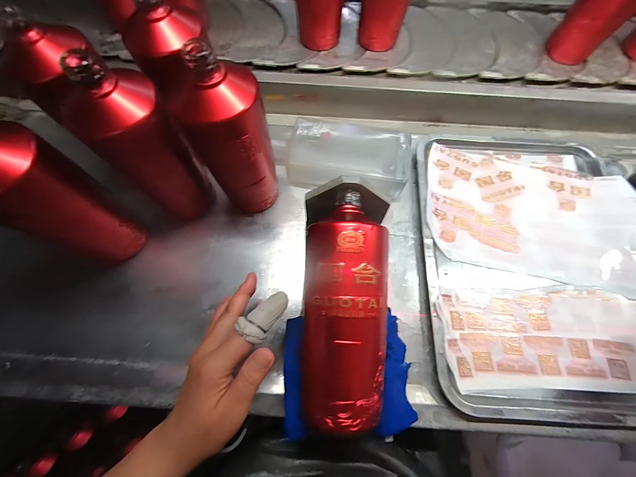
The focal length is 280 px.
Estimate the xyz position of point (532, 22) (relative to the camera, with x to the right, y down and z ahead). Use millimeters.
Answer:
(406, -409, 523)

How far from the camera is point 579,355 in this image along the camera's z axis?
33.7 cm

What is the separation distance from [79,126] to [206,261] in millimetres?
199

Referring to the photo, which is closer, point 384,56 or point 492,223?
point 492,223

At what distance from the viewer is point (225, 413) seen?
22.8cm

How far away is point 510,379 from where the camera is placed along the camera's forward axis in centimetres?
32.4

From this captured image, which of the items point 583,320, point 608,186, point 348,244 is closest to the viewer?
point 348,244

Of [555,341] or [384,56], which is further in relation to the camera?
[384,56]

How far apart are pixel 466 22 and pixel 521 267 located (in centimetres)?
47.1

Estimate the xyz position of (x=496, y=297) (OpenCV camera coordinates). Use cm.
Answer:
(23.4, 7.7, 36.4)

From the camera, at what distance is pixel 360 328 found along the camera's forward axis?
0.819ft

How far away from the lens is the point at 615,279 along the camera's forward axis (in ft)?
1.222

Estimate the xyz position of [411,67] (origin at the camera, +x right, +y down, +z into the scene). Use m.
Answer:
(0.161, -0.292, 0.474)

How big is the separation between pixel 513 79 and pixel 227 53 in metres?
0.497

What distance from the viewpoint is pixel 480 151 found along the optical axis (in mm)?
441

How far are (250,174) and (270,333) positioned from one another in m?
0.201

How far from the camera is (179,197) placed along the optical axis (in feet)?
1.239

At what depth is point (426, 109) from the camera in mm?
485

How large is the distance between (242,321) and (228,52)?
47.8 centimetres

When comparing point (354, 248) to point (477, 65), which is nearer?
point (354, 248)

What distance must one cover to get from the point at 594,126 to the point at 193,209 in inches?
26.92

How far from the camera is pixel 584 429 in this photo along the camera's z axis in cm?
30.9

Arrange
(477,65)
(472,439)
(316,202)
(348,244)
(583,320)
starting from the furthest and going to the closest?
(472,439) > (477,65) > (583,320) > (316,202) > (348,244)
